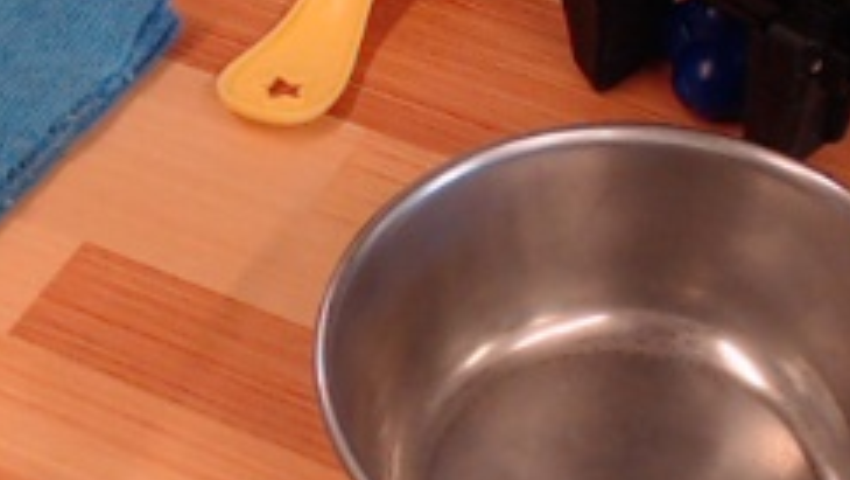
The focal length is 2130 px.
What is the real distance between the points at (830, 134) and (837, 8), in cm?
5.2
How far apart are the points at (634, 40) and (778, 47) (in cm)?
6.5
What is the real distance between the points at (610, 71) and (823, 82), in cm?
6.8
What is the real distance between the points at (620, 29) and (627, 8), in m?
0.005
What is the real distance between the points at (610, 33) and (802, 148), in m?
0.057
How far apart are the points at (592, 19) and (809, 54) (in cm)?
6.6
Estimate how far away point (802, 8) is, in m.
0.442
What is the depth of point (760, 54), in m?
0.448
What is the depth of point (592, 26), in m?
0.490
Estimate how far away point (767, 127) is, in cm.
46.1
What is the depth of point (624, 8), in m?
0.492
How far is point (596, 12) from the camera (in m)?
0.486
